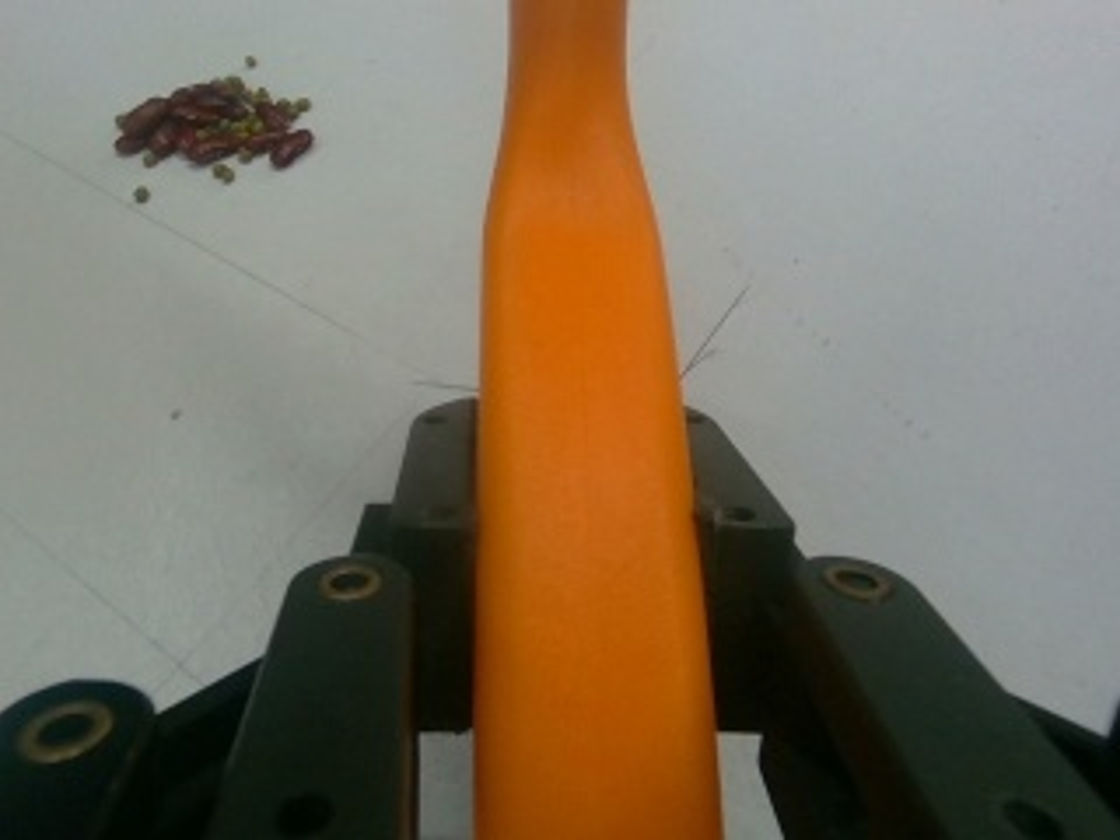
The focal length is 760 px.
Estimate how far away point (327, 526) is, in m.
0.183
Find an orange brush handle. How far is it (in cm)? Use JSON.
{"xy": [596, 729], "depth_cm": 6.9}
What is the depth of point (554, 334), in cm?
9.0
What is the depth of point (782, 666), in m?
0.074
